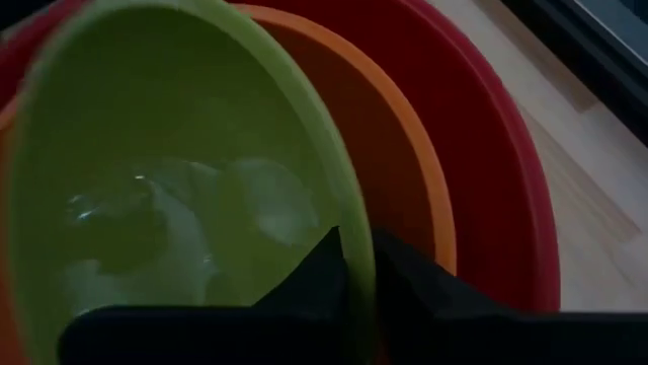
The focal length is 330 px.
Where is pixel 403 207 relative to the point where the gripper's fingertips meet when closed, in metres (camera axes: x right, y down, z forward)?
(0.020, -0.009, 0.021)

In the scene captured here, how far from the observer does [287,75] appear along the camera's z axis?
91mm

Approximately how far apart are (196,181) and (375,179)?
0.097 meters

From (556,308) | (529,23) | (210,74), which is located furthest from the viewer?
(529,23)

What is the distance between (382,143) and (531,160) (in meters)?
0.054

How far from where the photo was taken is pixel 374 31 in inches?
5.52

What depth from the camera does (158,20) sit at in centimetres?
12.7

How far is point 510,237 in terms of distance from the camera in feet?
0.351

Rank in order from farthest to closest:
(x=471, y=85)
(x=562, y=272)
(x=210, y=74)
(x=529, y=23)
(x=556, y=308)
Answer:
(x=529, y=23) → (x=562, y=272) → (x=210, y=74) → (x=471, y=85) → (x=556, y=308)

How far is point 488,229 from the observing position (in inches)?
4.49

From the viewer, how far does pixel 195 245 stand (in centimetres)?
17.1

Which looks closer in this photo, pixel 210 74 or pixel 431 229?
pixel 431 229

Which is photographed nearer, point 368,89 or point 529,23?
point 368,89

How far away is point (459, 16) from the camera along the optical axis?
0.817 ft

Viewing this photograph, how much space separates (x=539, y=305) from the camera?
0.096 m

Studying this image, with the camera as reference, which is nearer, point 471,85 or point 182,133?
point 471,85

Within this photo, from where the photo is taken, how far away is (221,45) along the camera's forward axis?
128 mm

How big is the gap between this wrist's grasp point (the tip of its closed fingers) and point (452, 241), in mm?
33

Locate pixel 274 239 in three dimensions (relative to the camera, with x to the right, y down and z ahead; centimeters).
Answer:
(-2.4, 2.7, 15.6)

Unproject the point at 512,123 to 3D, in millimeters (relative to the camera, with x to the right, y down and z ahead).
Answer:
(64, -21, 111)

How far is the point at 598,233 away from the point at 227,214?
0.213 metres

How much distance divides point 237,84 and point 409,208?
0.298ft

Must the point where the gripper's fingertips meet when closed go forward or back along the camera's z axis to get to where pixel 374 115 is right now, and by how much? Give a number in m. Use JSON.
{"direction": "forward", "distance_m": 0.027}

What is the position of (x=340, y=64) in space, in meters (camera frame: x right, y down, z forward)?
(0.006, -0.051, 0.140)

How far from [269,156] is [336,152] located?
8.0 centimetres

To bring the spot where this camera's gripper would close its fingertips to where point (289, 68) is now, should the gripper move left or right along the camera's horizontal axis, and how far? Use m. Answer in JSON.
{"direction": "left", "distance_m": 0.021}

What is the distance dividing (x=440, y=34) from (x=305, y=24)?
0.193 feet
